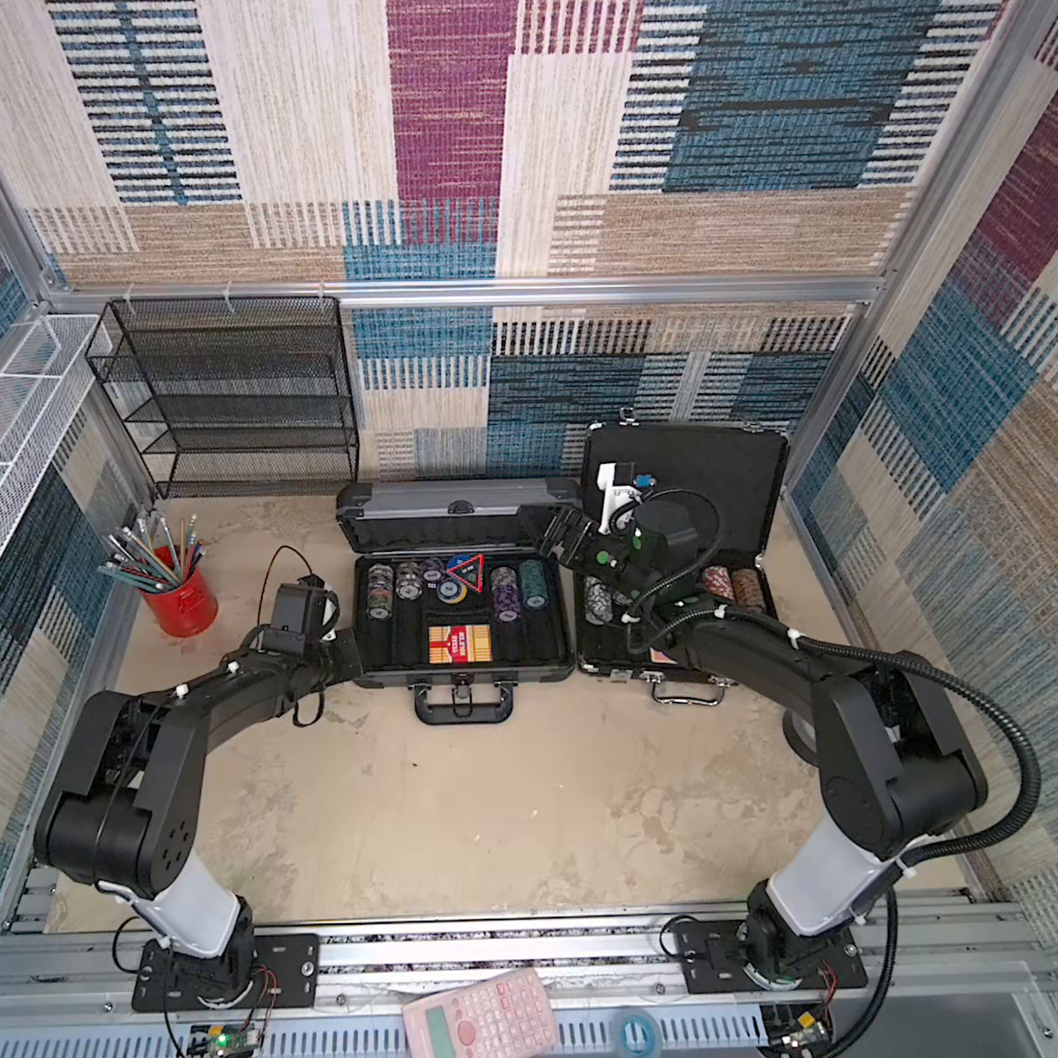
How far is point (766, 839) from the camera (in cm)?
84.1
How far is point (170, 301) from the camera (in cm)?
93.7
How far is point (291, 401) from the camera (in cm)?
113.0
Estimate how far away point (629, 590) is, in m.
0.77
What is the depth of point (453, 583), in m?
1.07
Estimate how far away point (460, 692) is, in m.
0.94
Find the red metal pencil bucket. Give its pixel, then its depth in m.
(189, 608), 0.979 m
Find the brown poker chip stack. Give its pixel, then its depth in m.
(749, 601), 1.013 m
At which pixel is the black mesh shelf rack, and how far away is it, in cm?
(221, 397), 112.1 cm
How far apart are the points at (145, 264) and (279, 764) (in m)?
0.71
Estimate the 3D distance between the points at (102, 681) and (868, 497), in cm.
121.0
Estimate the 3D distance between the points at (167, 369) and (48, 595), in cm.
39.1
